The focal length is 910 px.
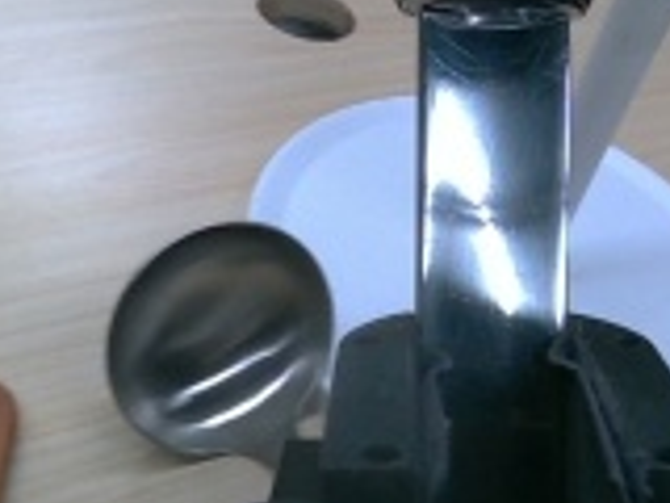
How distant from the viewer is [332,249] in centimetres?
32.5

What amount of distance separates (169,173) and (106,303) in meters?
0.069

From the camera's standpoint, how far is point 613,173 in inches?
15.47

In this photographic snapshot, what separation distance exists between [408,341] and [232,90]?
1.020 ft

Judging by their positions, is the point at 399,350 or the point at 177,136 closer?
the point at 399,350

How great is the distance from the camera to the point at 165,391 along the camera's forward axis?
0.837 feet

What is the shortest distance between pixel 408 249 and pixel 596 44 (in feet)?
0.327

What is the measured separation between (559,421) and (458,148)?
3.3 centimetres

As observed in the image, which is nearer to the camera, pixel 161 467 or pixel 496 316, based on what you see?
pixel 496 316

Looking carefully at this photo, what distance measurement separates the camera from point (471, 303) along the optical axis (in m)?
0.102

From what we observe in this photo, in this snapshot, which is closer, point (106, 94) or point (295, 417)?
point (295, 417)

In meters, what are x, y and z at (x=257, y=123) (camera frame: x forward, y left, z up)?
(0.384, 0.031, 0.052)

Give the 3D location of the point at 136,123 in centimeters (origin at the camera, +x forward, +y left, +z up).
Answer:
(36.7, 7.7, 4.9)

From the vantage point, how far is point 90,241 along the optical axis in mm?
317

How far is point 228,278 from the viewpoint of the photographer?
25.5 centimetres

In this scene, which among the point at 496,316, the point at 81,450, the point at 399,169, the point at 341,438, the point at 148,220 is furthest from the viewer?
the point at 399,169

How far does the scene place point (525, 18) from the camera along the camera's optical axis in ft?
0.336

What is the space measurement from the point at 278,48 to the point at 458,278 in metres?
0.342

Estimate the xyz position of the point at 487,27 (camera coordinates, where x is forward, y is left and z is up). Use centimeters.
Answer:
(10.3, -1.7, 2.5)

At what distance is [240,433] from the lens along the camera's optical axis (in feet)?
0.870

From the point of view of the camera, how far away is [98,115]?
0.367 meters

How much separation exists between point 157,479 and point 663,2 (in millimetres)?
197

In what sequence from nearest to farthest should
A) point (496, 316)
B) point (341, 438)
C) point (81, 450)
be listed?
1. point (341, 438)
2. point (496, 316)
3. point (81, 450)
